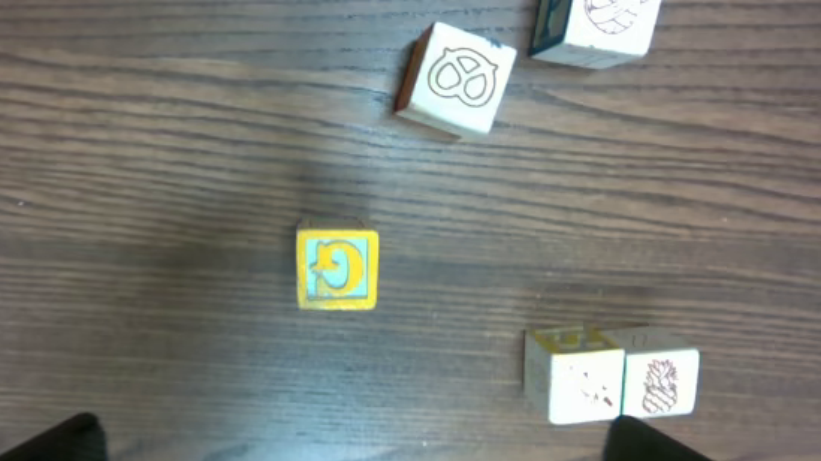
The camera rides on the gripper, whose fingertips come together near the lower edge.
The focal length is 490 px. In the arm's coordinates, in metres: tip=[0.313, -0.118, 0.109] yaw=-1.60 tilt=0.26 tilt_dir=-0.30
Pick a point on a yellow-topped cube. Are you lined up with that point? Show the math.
Yellow-topped cube: pixel (338, 244)
Where the gripper would land: (327, 313)
Error right in the picture ≈ 0.004 m
Error up in the picture ≈ 0.026 m
Picture right, in the arm's axes = (cos(yaw), sin(yaw)) = (cos(-1.60), sin(-1.60)) = (-0.029, -1.000)
Picture up, in the arm's axes = (-sin(yaw), cos(yaw)) = (1.000, -0.029)
Move = error right * picture right + error up * picture up = 0.004 * (-0.029, -1.000) + 0.026 * (1.000, -0.029) = (0.026, -0.005) m
New position = tip + move = (0.313, -0.118) + (0.026, -0.005) = (0.339, -0.123) m
Distance to move = sqrt(0.026^2 + (-0.005)^2) = 0.026 m
Lined up (within 0.02 m)? 0.026 >= 0.02, so no
